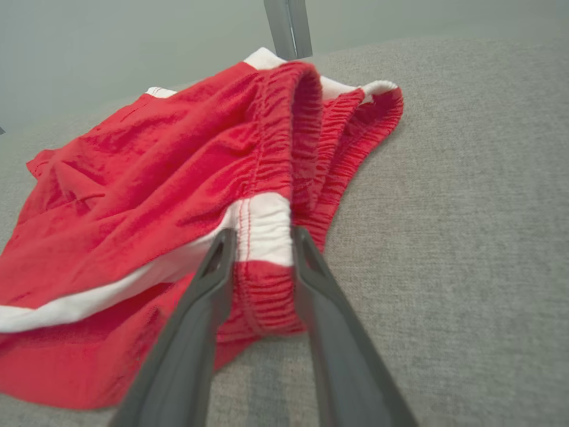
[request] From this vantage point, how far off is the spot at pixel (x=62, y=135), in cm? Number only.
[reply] 31.2
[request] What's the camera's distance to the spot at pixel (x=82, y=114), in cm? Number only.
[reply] 34.2
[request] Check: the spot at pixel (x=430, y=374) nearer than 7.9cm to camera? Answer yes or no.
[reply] No.
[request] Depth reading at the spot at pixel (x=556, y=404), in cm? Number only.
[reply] 9.0
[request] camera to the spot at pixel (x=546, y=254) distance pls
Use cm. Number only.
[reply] 11.7
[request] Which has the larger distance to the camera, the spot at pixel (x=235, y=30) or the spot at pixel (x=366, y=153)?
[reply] spot at pixel (x=235, y=30)
